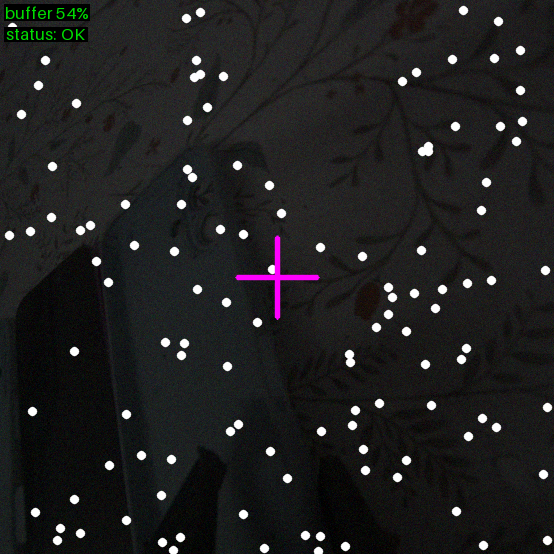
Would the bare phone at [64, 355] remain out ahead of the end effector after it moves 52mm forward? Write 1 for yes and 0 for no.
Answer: 1
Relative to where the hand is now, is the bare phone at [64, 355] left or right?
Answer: Left.
